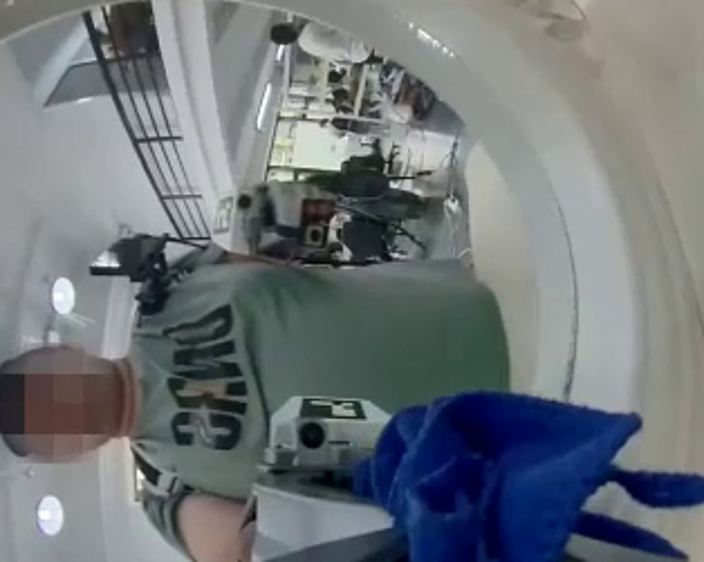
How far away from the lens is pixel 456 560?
5.7 cm

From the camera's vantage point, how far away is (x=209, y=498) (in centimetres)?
43.6

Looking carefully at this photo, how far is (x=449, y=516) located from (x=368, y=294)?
0.427 meters

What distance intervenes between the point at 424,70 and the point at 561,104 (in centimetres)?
8.3

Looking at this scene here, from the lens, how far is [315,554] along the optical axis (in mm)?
71

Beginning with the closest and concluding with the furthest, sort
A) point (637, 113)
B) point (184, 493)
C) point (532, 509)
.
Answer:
point (532, 509), point (637, 113), point (184, 493)

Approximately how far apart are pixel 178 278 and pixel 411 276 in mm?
376

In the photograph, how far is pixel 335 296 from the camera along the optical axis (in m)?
0.492

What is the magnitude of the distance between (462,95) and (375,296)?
1.088 ft

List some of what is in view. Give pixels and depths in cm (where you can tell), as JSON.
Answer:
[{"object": "mirror glass", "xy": [238, 213]}, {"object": "cloth", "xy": [501, 507], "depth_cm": 6.1}]

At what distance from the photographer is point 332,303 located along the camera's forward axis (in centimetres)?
48.8

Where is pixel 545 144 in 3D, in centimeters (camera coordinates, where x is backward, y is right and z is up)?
(-14.9, 9.0, 7.2)

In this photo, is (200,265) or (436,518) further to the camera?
(200,265)

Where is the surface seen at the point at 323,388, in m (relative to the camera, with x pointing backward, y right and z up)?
(-0.442, -0.041, -0.139)

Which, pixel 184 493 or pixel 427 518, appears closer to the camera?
pixel 427 518

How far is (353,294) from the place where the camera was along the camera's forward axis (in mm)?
492

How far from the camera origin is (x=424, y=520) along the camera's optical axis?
2.51 inches

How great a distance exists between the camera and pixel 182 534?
0.416m
